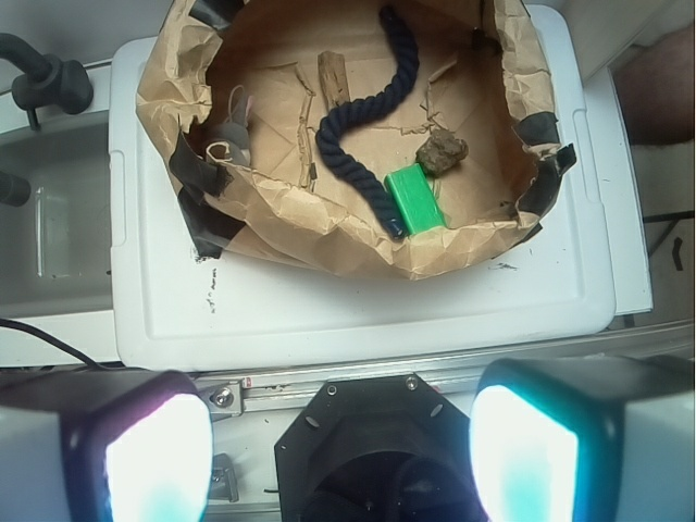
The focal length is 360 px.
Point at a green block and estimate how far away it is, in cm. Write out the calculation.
Position in the image: (414, 199)
Endpoints: (398, 208), (432, 192)
Apparent span = sqrt((432 - 398)**2 + (208 - 192)**2) = 38 px
Actual span ~ 2.9 cm
Distance = focal length * actual span / apparent span = 360 * 2.9 / 38 = 27.5 cm
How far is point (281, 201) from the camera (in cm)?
18.6
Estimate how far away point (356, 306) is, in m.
0.29
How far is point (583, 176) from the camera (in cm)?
29.2
